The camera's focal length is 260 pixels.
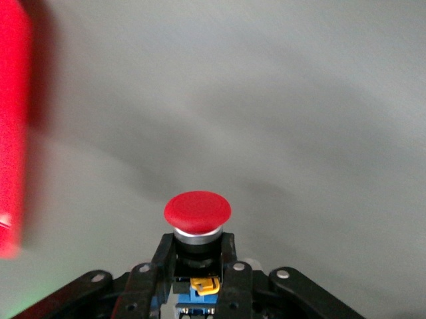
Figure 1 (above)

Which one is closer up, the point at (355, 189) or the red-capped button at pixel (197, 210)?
The red-capped button at pixel (197, 210).
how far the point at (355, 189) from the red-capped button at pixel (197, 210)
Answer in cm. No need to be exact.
Roughly 16 centimetres.
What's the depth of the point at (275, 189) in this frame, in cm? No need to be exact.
Roughly 24 centimetres.
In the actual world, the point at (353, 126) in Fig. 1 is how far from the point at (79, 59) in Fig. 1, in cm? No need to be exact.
Roughly 23 centimetres.
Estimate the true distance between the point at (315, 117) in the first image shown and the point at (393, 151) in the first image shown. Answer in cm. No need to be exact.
Roughly 7 centimetres.
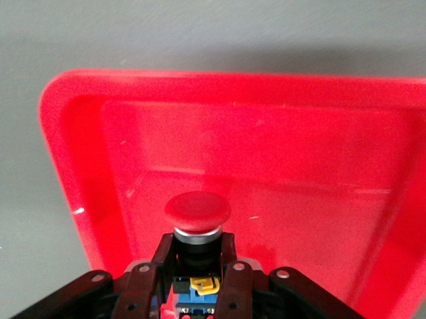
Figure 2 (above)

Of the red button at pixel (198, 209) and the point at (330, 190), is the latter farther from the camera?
Yes.
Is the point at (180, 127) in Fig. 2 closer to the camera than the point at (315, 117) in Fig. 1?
Yes.
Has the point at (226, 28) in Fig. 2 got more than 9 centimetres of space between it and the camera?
Yes.
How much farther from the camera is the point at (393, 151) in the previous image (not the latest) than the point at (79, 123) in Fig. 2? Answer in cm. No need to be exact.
3 centimetres.
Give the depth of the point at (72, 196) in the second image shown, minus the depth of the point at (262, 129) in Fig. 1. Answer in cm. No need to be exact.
-3 centimetres.
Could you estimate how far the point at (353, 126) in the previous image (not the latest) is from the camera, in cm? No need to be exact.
Roughly 20 centimetres.
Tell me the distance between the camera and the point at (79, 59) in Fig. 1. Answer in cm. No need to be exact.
Roughly 22 centimetres.
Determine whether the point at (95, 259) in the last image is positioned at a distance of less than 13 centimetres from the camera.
No.
